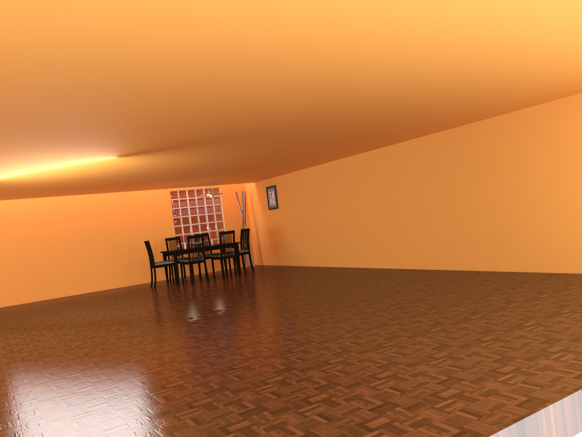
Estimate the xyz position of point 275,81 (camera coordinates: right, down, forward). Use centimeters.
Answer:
(-10, -85, 312)

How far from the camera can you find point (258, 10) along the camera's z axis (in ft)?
6.72

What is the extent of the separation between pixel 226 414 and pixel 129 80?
181 cm

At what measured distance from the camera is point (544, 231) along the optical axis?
5.18m

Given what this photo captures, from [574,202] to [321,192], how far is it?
4.21 meters

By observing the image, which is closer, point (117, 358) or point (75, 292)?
point (117, 358)

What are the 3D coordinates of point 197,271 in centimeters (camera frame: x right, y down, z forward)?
(-187, 105, 1008)

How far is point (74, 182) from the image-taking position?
6.90 metres

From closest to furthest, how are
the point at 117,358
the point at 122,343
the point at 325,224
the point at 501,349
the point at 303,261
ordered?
1. the point at 501,349
2. the point at 117,358
3. the point at 122,343
4. the point at 325,224
5. the point at 303,261

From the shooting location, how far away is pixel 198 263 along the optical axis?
878 centimetres

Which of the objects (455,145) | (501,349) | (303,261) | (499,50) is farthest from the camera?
(303,261)

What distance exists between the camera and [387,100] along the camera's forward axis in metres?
4.06

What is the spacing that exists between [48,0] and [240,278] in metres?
6.79

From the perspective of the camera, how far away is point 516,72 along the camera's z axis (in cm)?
363

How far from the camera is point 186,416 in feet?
7.72

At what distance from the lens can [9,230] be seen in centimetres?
841

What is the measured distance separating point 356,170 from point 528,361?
17.3ft

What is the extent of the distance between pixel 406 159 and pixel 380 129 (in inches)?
55.0

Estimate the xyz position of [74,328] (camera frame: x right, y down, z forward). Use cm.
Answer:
(-228, 115, 530)

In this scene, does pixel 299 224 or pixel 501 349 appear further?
pixel 299 224

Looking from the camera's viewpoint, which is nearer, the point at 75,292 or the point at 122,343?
the point at 122,343

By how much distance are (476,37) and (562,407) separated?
6.15ft

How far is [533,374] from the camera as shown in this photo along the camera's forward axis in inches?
92.9
